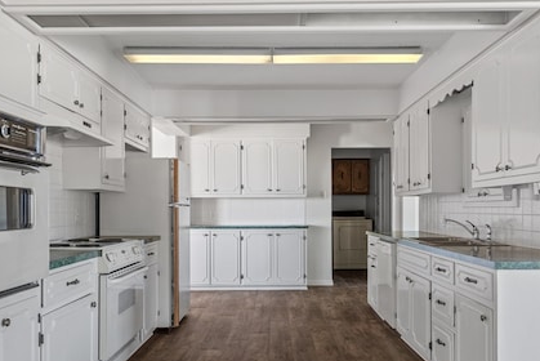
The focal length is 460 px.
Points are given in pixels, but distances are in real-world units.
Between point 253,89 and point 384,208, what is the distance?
405 centimetres

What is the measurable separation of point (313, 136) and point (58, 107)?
450cm

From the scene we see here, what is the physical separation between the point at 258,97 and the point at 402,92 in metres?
1.52

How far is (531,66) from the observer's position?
254cm

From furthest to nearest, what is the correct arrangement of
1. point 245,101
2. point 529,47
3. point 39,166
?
point 245,101
point 529,47
point 39,166

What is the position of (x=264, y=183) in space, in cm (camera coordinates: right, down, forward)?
(-7, 5, 660)

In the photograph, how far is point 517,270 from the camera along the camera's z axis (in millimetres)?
2290

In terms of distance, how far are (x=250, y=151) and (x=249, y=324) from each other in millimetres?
2734

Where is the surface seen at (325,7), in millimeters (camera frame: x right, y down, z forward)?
(286, -889, 2414)

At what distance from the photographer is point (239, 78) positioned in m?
4.57

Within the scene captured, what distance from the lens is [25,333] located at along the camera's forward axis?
204cm

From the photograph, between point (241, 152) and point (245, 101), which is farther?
point (241, 152)

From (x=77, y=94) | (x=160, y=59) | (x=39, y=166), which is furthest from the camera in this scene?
(x=160, y=59)

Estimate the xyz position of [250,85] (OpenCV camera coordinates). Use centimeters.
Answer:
(-20, -99, 487)

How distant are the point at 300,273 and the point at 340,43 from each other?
3611mm

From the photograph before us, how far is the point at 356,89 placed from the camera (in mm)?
5019

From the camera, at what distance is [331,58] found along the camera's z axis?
3839 millimetres

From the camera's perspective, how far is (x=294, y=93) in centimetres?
497

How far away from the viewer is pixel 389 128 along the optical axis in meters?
7.00

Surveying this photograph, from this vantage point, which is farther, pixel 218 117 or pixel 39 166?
pixel 218 117

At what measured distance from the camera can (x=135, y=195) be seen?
4.34 m

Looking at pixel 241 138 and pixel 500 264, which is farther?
pixel 241 138

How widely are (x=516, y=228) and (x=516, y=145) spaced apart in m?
0.89
